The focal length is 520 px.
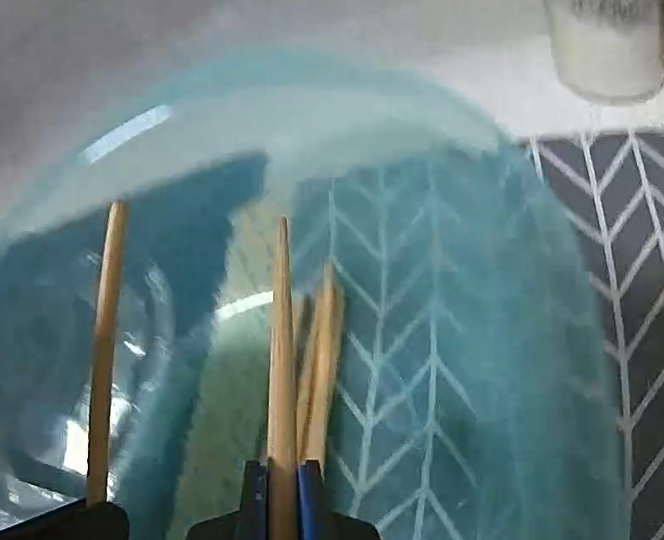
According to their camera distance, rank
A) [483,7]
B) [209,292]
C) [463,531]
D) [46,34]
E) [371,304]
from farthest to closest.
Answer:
1. [46,34]
2. [483,7]
3. [209,292]
4. [371,304]
5. [463,531]

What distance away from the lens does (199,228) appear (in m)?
0.309

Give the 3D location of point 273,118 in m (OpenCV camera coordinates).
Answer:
(-0.024, -0.066, 0.219)

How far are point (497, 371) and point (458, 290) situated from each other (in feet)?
0.147

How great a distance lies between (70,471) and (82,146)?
0.575 ft

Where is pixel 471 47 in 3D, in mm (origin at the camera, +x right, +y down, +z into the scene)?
(100, -158, 335)

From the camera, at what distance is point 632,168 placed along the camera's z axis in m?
0.234

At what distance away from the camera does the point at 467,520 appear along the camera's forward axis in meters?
0.178

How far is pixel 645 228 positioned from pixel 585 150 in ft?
0.181

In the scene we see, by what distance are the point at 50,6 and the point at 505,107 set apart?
13.64 inches

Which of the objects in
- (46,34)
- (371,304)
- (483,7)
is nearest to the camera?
(371,304)

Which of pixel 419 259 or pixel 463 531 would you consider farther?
pixel 419 259

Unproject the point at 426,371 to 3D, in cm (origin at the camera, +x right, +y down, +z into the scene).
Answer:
(4.1, 4.3, 22.0)

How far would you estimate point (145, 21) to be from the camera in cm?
35.8

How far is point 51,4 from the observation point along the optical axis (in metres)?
0.335

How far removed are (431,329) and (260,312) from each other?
88 millimetres

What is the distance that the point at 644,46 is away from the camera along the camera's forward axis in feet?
0.774

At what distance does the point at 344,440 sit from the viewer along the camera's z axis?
214 mm

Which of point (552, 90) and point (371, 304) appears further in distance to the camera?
point (552, 90)

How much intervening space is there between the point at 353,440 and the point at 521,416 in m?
0.072

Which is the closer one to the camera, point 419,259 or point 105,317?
point 105,317

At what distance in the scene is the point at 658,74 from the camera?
25.2cm

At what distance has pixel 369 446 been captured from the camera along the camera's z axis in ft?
0.686
